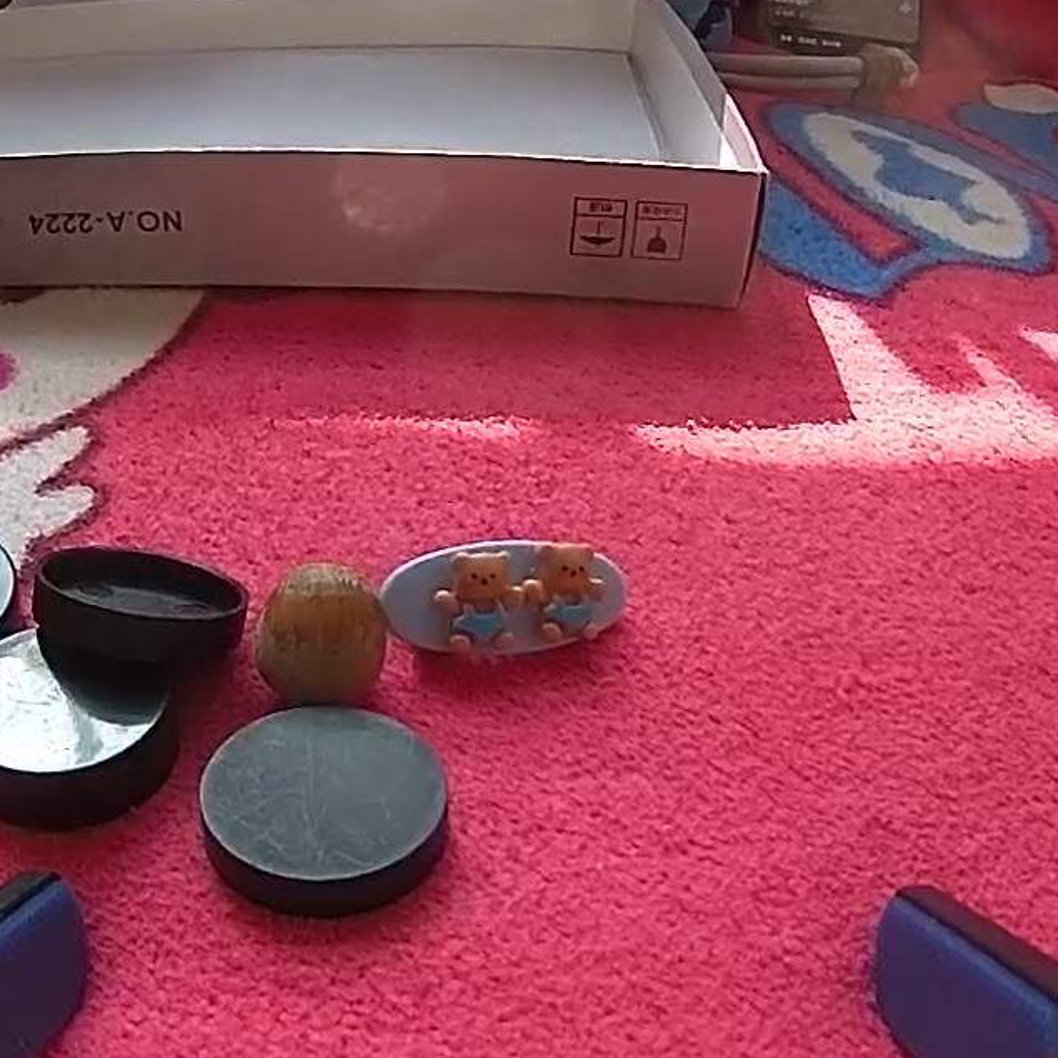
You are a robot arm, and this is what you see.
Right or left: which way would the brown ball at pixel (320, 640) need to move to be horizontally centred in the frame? Right.
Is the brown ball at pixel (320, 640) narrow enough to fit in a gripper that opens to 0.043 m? Yep.
